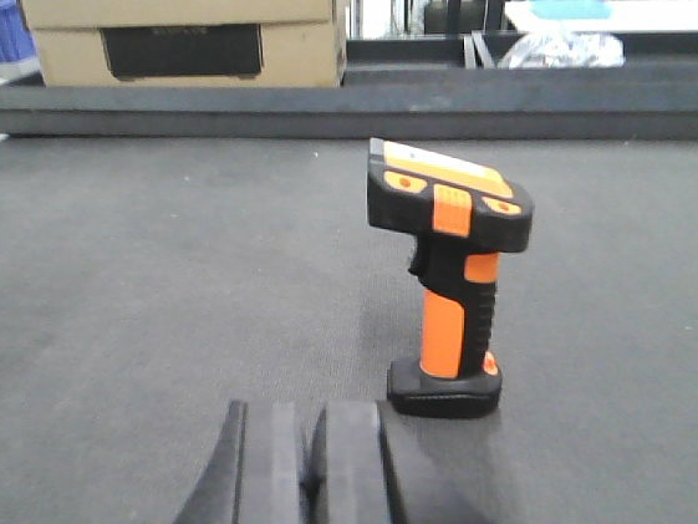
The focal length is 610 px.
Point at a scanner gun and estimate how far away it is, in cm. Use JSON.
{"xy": [451, 291], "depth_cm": 38.3}
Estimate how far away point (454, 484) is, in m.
0.376
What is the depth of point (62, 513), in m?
0.371
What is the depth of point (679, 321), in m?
0.511
